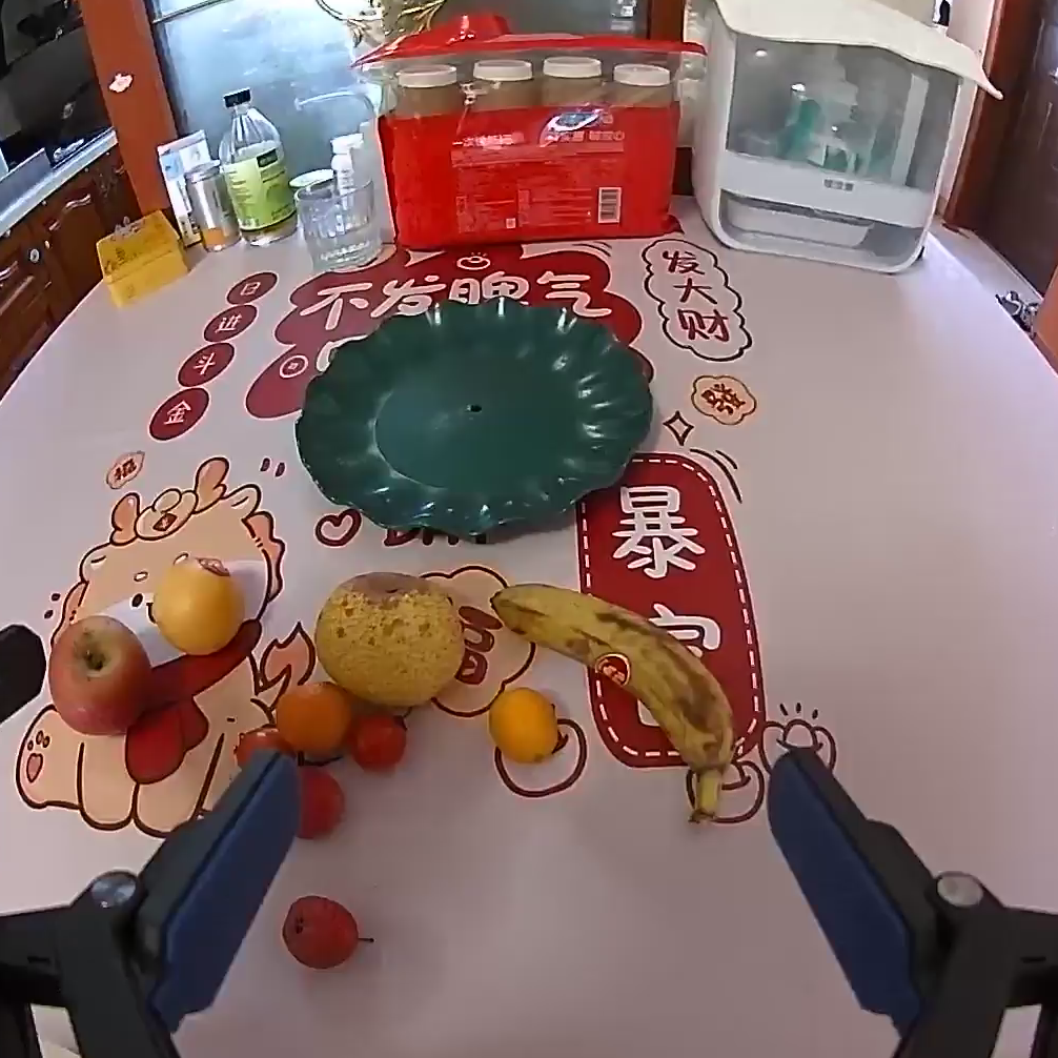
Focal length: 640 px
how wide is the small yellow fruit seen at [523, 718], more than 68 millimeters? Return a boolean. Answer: False
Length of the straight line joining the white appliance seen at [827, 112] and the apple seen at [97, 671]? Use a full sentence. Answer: The real-world distance between the white appliance seen at [827, 112] and the apple seen at [97, 671] is approximately 0.730 meters.
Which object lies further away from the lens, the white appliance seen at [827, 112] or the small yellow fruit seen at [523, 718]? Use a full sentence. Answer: Of the white appliance seen at [827, 112] and the small yellow fruit seen at [523, 718], the more remote from the camera is the white appliance.
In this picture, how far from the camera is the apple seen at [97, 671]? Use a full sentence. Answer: The estimated depth of the apple seen at [97, 671] from the camera is 0.279 meters.
